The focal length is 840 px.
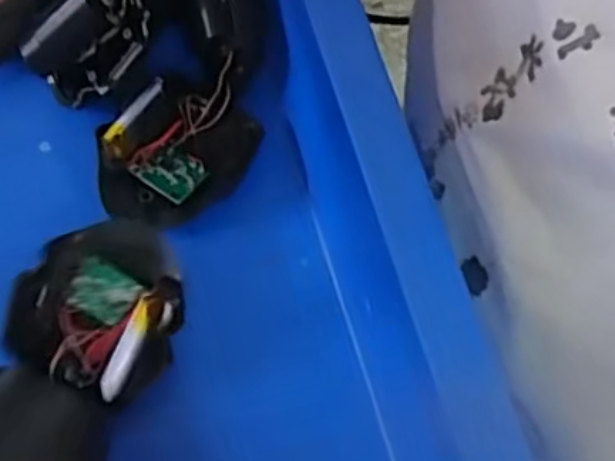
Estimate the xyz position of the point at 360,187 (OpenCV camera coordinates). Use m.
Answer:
(0.020, -0.016, 0.322)

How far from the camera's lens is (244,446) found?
28.1 centimetres

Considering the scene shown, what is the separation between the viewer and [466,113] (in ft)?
0.77

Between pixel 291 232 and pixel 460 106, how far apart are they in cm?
9.4

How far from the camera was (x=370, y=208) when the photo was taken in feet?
1.06

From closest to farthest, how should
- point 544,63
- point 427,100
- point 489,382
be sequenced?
1. point 544,63
2. point 427,100
3. point 489,382

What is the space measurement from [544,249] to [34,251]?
0.19m

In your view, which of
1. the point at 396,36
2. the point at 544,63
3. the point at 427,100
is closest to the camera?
the point at 544,63

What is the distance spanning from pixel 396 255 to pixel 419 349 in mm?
36

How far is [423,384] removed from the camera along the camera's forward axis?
0.998 feet

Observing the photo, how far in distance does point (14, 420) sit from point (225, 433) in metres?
0.07

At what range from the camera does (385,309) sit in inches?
12.34

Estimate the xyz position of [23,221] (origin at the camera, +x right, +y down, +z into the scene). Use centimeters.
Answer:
(-10.8, -0.4, 31.6)

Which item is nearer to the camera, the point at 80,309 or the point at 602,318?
the point at 602,318

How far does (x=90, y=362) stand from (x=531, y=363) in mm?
138

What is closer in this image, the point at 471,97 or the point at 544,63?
the point at 544,63

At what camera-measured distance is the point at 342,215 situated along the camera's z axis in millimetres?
319

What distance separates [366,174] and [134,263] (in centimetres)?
9.6

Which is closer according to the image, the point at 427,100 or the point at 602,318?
the point at 602,318

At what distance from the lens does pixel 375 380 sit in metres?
0.30

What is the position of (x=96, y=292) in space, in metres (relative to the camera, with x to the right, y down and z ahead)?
(-0.070, 0.020, 0.277)

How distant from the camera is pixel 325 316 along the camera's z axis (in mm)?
307

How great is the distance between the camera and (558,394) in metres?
0.23
